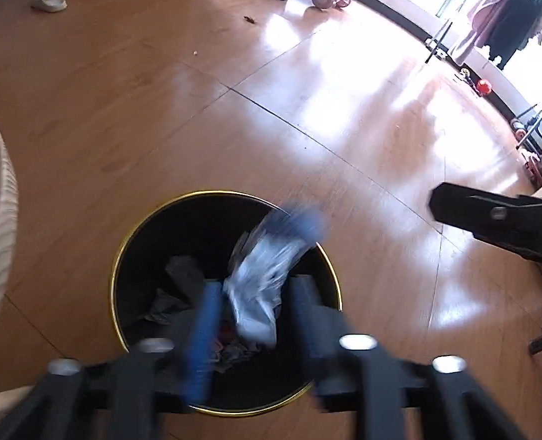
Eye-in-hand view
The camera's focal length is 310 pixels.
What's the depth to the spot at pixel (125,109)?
27.0 in.
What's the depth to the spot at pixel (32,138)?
21.5 in.
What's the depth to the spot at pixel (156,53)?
33.3 in.
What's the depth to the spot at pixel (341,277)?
26.3 in.
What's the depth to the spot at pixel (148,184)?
23.9 in.
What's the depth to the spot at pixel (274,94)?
36.3 in.
